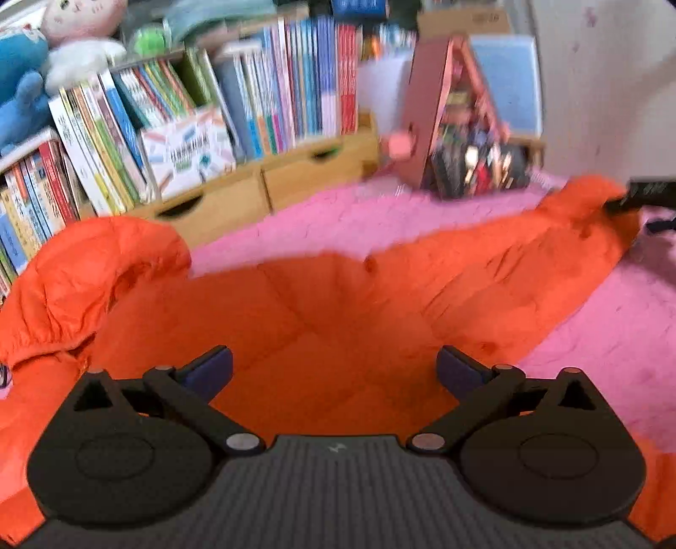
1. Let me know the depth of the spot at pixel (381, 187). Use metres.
about 0.474 m
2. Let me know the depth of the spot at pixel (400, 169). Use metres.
about 0.478 m
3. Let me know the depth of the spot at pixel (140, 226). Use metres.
about 0.303 m
